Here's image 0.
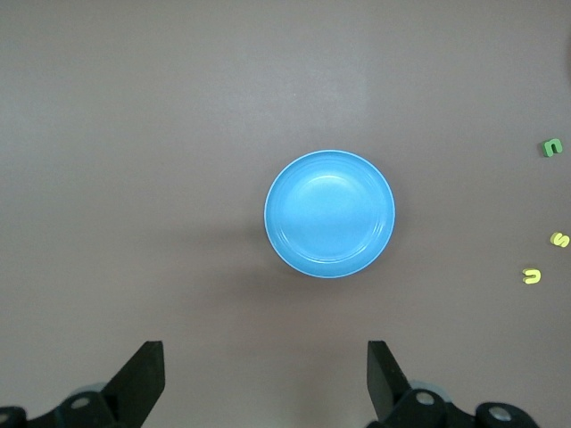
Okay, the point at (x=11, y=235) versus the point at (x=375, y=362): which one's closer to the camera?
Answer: The point at (x=375, y=362).
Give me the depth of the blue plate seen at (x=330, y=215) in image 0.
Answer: 54.0 cm.
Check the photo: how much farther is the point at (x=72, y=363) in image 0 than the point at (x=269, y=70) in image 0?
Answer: 9.1 cm.
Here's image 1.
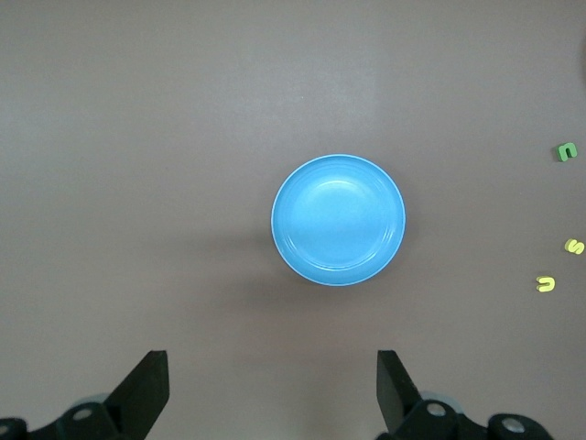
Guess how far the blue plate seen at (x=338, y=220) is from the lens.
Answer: 54.0 cm.
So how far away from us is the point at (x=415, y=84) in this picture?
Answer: 50.9 cm.
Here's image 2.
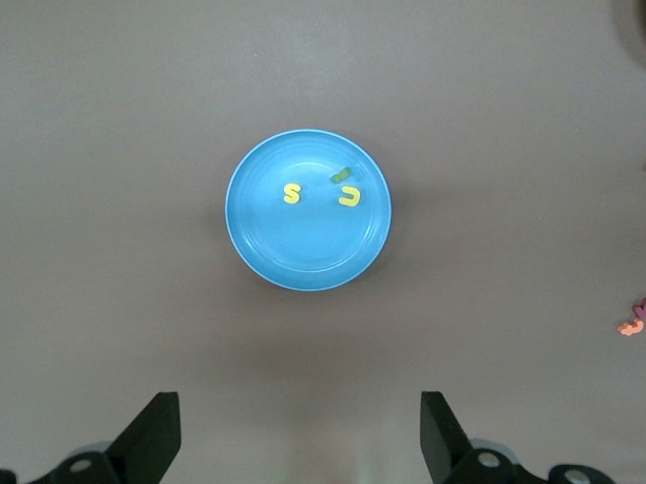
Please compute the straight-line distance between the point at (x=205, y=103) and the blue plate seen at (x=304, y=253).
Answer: 21.3 cm.
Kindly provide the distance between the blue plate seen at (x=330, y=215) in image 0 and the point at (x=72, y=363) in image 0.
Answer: 51.7 cm.
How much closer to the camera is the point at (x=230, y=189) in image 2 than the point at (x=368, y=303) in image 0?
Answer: 9.2 cm.
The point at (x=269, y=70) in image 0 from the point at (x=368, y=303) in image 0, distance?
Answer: 39.9 cm.
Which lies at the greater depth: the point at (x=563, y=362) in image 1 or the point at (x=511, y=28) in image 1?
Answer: The point at (x=563, y=362) in image 1.
